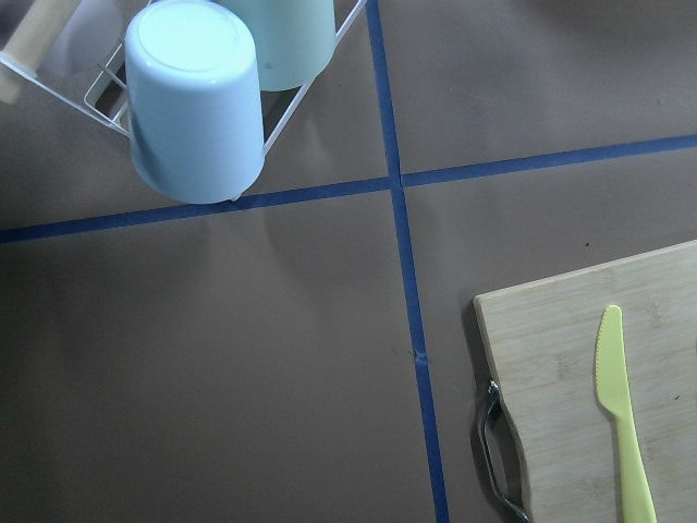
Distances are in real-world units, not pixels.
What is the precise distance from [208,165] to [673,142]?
34.1 cm

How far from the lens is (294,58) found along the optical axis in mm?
275

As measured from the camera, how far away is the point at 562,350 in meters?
0.367

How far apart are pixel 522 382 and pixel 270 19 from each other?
0.289 m

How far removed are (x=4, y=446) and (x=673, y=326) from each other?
0.501 m

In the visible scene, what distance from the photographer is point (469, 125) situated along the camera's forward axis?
380mm

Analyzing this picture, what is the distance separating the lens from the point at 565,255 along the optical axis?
0.380 meters

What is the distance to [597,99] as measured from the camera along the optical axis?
380 millimetres

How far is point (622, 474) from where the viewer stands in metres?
0.366

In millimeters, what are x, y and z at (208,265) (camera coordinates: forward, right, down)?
(379, -105, 1)

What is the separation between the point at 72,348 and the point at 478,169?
332 mm

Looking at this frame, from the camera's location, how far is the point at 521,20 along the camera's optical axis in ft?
1.248

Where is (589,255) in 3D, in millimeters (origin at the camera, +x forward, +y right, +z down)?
(380, 180, -7)

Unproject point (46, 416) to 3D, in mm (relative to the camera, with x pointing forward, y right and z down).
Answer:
(376, -226, 114)

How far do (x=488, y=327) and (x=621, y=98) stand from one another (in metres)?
0.200

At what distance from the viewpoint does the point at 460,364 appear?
379 millimetres

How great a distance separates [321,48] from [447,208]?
0.154m

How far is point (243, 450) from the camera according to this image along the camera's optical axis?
378 millimetres
